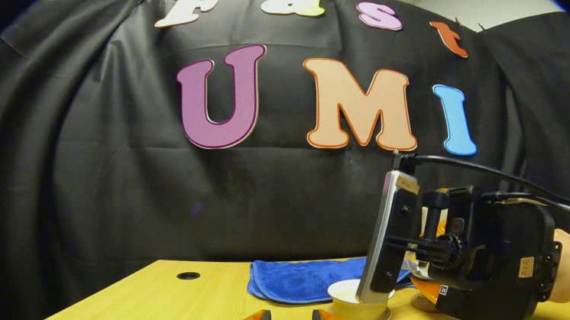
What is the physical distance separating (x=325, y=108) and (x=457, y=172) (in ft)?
1.599

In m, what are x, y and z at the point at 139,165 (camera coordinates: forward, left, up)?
(0.609, 0.411, 0.002)

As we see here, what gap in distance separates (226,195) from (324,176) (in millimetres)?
261

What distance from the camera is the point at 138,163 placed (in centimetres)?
61.2

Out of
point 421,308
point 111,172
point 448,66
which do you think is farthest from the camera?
point 448,66

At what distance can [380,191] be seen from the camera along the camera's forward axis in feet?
2.074

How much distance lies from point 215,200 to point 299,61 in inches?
20.09

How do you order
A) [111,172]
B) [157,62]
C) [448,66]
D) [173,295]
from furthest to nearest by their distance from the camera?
[448,66]
[157,62]
[111,172]
[173,295]

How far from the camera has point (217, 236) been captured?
0.595m

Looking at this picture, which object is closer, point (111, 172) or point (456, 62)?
point (111, 172)

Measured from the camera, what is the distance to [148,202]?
59.5 cm

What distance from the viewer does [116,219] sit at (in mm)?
553

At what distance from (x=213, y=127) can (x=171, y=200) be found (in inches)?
9.80

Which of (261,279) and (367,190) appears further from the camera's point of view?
(367,190)

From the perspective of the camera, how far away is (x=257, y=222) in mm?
606

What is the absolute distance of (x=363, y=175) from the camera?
0.637 metres

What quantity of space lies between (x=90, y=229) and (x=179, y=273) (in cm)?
32.8

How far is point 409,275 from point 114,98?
3.046 ft

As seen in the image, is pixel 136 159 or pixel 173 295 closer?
pixel 173 295

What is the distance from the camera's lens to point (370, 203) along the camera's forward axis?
2.054 ft

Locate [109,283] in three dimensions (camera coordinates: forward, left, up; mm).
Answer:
(486, 522, -370)

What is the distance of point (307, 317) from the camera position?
10.55 inches

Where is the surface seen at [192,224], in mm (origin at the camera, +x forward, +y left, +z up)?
(596, 250, -187)
